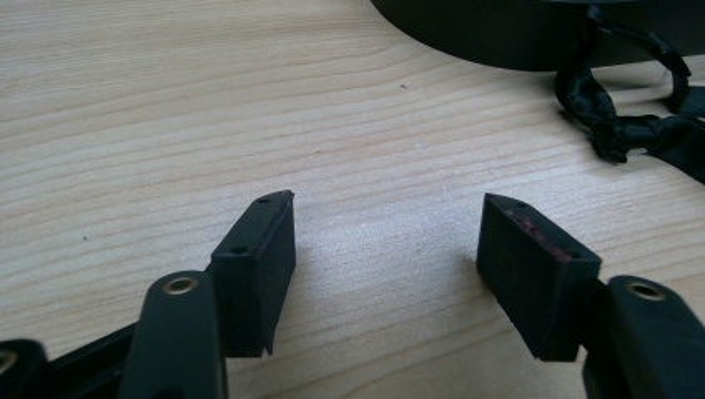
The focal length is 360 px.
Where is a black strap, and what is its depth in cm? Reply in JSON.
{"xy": [672, 137], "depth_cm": 12.0}
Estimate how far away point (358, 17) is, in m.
0.17
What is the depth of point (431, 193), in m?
0.12
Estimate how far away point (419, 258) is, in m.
0.11
